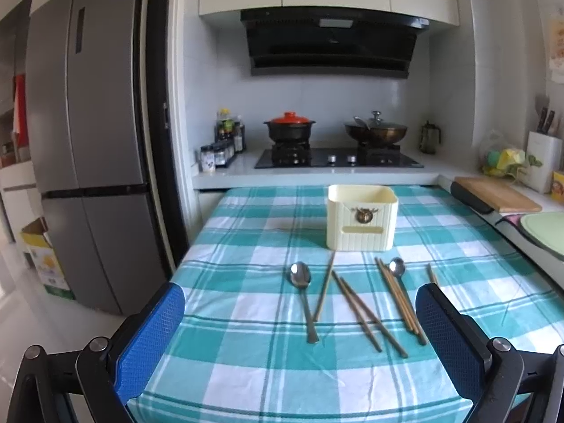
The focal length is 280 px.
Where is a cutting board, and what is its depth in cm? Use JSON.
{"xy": [497, 194], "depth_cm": 76.4}
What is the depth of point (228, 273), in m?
0.56
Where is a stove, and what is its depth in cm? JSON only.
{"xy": [282, 156], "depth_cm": 127.3}
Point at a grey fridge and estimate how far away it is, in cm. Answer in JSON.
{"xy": [112, 210], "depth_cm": 104.4}
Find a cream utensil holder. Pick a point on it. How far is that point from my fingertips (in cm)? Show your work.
Where the fingertips would meet: at (298, 278), depth ~ 13.1 cm
Cream utensil holder: at (362, 212), depth ~ 60.0 cm
Forward = object depth - fingertip depth = 60.0 - 13.1 = 46.9 cm
Right of the fingertips ~ 14.0 cm
Down from the fingertips ~ -2.3 cm
Distance = sqrt(forward**2 + right**2 + down**2) = sqrt(46.9**2 + 14.0**2 + (-2.3)**2) = 49.0 cm
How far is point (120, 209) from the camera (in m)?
1.04
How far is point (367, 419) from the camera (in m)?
0.26
